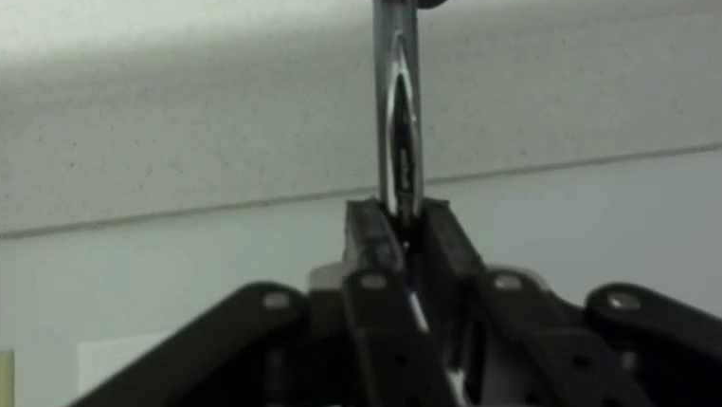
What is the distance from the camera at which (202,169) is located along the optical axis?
473 mm

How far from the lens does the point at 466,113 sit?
0.503 m

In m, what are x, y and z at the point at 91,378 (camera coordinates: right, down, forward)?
(-0.170, 0.111, 0.428)

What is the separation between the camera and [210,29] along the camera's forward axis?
44.4cm

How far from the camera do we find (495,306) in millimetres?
125

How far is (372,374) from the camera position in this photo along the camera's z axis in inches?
3.82

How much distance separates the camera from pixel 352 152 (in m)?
0.488

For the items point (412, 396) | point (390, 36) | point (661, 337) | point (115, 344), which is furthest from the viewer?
point (115, 344)

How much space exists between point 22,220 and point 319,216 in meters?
0.202

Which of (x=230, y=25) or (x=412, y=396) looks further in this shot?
(x=230, y=25)

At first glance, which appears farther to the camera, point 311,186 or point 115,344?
point 311,186

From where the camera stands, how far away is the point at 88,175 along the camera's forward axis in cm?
46.2

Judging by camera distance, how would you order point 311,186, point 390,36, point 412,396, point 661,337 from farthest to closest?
point 311,186 > point 390,36 > point 661,337 > point 412,396

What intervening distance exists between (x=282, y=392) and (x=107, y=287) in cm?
35.8

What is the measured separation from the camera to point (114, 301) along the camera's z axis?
0.443 metres

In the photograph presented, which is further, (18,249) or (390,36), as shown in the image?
(18,249)

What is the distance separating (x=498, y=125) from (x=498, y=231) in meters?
0.075

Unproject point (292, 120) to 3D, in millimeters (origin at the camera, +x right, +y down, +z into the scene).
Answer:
(-49, -59, 490)

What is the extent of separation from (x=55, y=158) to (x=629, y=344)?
42.9 centimetres

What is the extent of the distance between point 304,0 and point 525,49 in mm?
178

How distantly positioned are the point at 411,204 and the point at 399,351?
6.9 centimetres

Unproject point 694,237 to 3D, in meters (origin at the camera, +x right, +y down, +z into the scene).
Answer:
(0.221, 0.022, 0.503)

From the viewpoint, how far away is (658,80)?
52.5 centimetres
